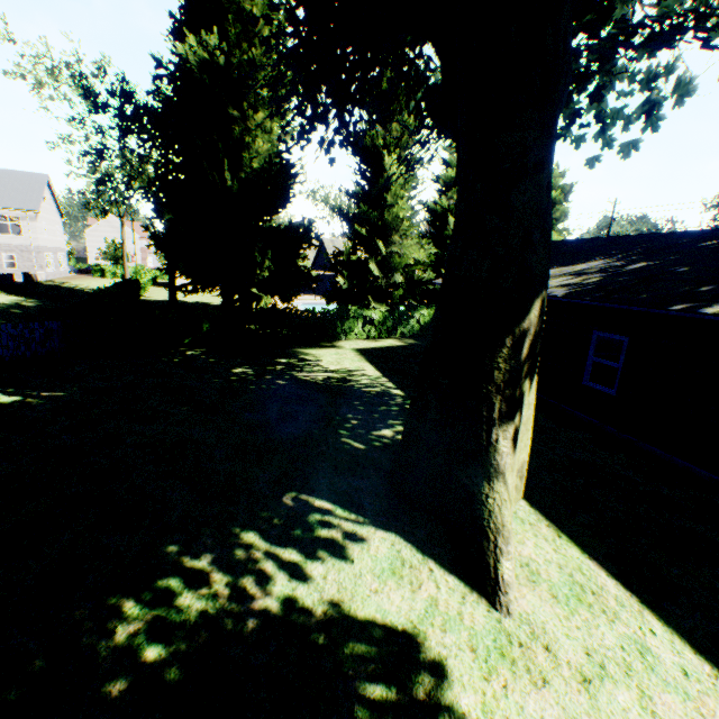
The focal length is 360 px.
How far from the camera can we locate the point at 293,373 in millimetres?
13781

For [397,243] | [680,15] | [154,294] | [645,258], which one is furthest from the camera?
[154,294]

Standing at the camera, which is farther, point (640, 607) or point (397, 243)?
point (397, 243)

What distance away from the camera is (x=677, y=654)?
4.08 meters

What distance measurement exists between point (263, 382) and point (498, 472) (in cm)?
919

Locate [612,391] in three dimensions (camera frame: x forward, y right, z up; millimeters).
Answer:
(9797, 6904, -873)

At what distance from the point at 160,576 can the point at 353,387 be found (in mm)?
8449

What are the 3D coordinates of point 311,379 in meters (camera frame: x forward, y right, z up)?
(13.22, -1.76, -0.72)

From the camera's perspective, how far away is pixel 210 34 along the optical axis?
783 inches

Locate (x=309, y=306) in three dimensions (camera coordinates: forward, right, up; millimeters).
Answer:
(40781, -5671, 6053)

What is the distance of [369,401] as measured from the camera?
11.3m

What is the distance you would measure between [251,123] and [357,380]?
1790 centimetres

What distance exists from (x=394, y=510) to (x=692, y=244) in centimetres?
1208

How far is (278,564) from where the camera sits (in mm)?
5008

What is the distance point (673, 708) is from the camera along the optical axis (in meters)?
3.56

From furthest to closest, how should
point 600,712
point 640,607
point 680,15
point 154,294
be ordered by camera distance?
point 154,294, point 680,15, point 640,607, point 600,712

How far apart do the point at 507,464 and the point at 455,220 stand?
3.85 m

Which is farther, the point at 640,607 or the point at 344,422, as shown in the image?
the point at 344,422

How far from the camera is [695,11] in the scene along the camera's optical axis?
330 inches

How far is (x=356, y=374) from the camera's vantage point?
1407 cm

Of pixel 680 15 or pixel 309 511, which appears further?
pixel 680 15

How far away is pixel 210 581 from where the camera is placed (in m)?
4.69

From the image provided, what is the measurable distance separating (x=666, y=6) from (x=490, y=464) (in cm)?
1158
